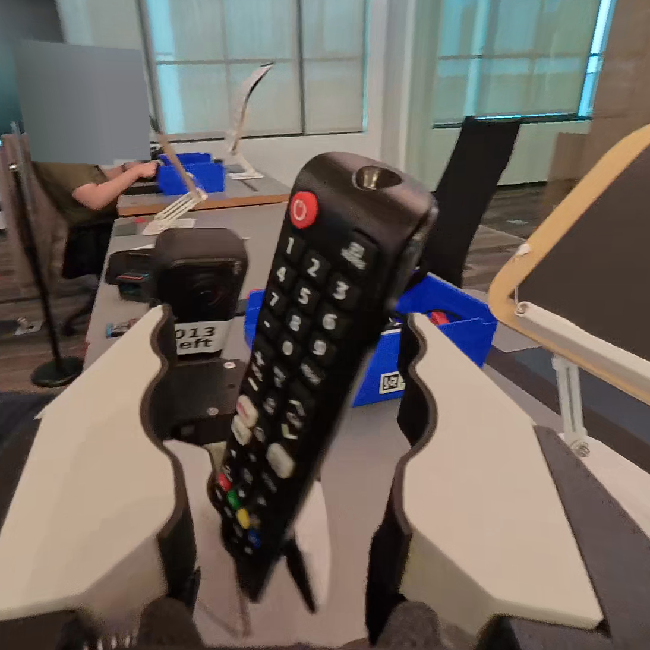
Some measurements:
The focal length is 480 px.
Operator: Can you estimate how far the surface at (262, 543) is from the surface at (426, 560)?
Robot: roughly 11.7 cm
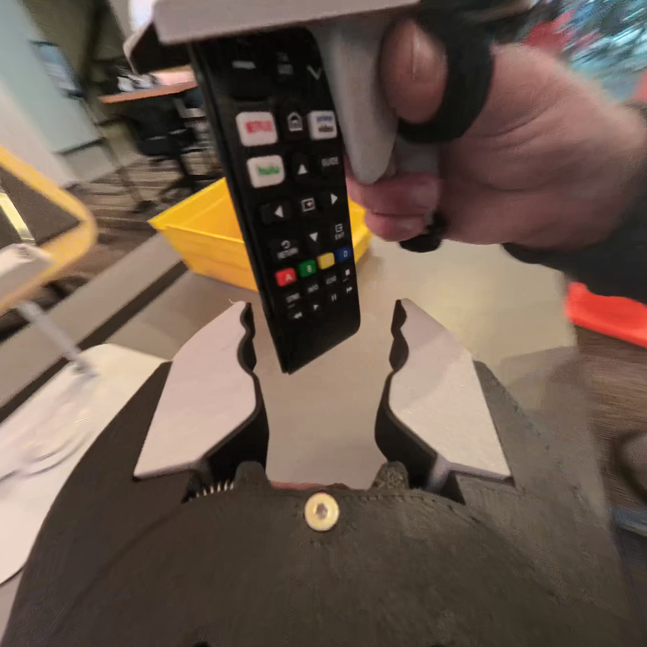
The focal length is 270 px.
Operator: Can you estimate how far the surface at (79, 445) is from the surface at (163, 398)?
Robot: roughly 31.7 cm
